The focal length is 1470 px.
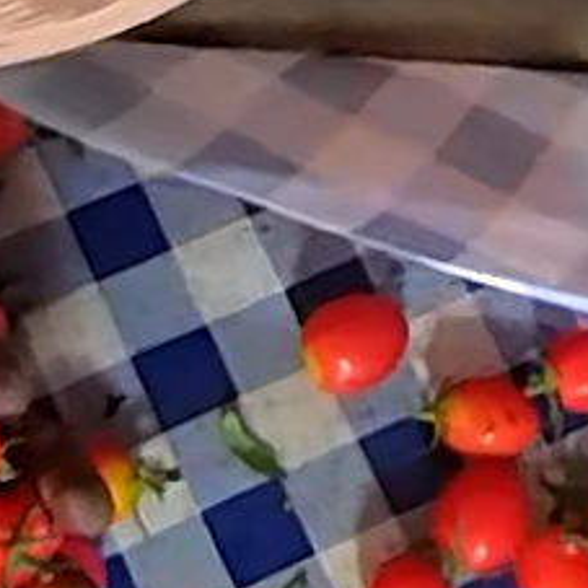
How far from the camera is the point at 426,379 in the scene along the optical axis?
0.43 metres

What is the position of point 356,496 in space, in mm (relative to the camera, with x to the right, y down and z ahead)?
(18, 57, 417)

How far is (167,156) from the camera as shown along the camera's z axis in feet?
1.25

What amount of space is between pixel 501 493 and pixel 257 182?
0.11 metres

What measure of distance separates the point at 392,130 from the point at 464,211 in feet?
0.11

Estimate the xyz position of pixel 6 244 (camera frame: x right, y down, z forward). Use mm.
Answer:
(-84, -15, 436)

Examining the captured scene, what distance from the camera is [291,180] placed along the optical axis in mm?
381

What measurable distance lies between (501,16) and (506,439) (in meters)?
0.12

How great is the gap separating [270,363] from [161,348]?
0.03m

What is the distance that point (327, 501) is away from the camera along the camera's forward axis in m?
0.42

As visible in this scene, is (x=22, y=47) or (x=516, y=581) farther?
(x=516, y=581)

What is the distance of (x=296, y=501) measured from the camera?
0.42 m

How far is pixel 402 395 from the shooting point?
428 mm

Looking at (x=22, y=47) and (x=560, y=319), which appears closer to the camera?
(x=22, y=47)

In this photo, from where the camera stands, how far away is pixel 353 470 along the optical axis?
419 mm

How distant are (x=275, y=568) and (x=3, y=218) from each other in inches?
5.11

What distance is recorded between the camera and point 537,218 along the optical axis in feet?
1.27

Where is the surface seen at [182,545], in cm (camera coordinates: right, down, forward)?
(-3.1, 7.0, 41.6)

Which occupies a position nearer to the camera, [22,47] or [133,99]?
[22,47]

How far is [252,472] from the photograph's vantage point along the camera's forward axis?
42.0 cm

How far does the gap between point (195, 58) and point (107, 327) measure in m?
0.08
